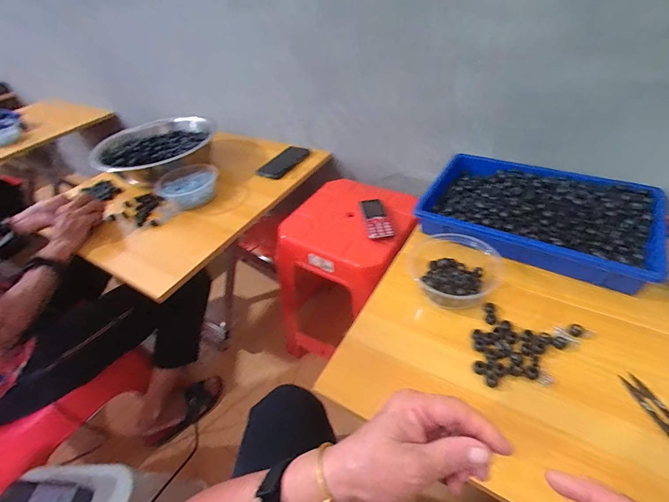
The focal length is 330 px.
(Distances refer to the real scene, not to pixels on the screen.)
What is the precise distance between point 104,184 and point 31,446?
2.333ft

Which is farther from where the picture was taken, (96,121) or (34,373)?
(96,121)

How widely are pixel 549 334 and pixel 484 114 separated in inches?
18.36

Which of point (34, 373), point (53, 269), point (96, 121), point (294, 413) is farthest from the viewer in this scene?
point (96, 121)

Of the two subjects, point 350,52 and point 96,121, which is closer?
point 350,52

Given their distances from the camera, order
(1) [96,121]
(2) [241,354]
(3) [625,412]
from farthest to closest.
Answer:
(1) [96,121] > (2) [241,354] > (3) [625,412]

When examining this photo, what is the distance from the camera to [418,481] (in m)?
0.218

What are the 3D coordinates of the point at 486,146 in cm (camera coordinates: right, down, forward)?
(33.2, -22.7, 73.1)

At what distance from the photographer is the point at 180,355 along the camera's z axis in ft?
2.973

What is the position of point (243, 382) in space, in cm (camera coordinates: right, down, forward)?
(-28.4, 40.9, 104.1)

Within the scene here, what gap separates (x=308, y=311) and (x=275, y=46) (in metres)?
0.805

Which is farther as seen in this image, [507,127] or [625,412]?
[507,127]

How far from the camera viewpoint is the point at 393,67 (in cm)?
74.3

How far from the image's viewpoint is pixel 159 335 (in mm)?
841

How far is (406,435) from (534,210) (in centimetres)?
50.8

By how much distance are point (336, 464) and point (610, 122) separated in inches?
29.03

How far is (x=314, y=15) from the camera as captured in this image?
0.734 m

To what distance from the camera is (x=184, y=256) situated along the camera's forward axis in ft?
2.864

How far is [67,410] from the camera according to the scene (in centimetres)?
73.4

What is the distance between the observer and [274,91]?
94.4 centimetres

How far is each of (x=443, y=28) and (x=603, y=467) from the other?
0.728 m

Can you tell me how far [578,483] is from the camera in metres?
0.192

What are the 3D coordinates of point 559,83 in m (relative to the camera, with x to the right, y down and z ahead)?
(0.405, -0.301, 0.601)
